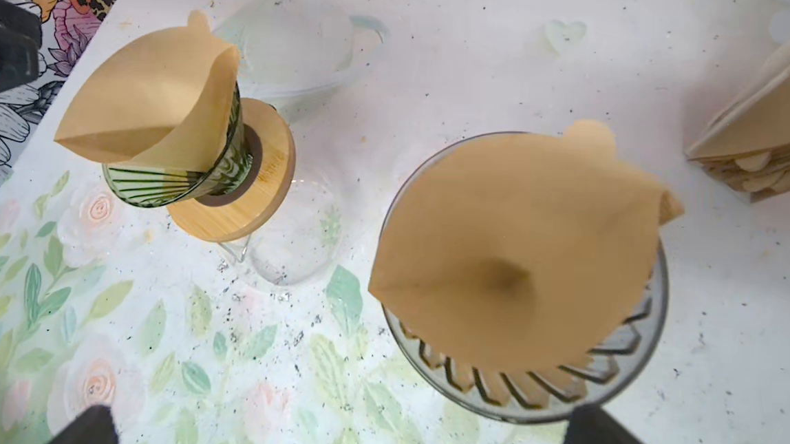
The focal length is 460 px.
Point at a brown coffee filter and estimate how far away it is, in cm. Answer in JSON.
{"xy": [516, 250], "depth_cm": 22.9}
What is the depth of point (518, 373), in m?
0.163
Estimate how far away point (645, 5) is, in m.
0.394
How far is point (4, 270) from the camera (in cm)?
53.2
